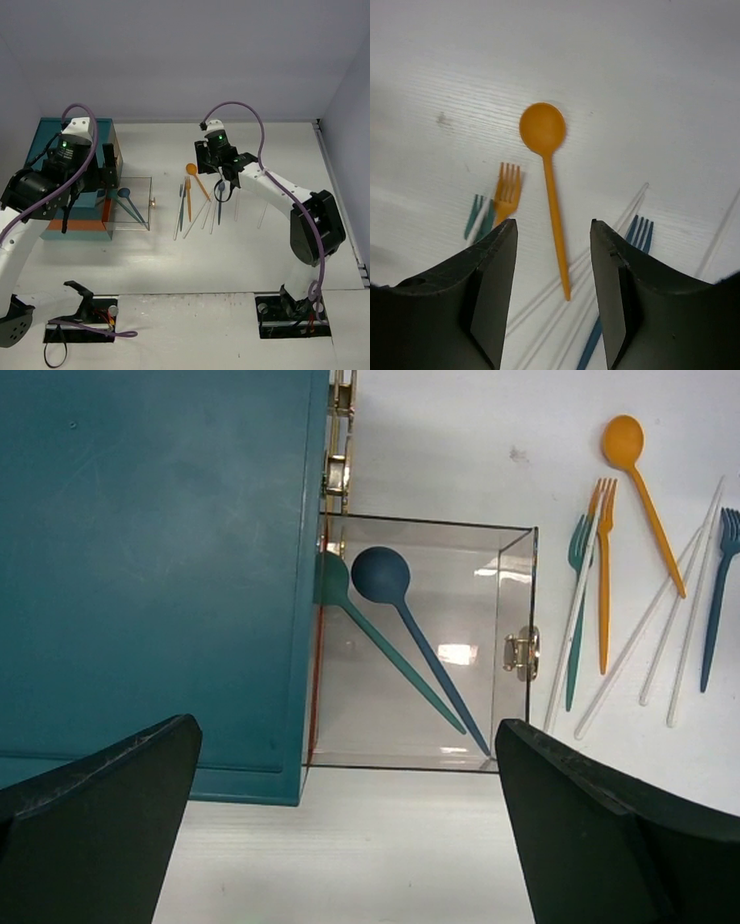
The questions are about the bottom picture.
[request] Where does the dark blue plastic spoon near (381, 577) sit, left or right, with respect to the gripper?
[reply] Right, I think.
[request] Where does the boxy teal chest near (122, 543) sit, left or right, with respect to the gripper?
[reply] Left, I think.
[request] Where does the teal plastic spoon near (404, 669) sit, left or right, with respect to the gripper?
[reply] Right, I think.
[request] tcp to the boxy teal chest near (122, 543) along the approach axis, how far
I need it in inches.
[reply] That'd be 4.2 in.
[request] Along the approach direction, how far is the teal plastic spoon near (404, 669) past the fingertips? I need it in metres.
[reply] I'd say 0.164 m.
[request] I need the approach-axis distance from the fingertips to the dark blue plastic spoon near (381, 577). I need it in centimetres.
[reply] I'd say 20.0 cm.
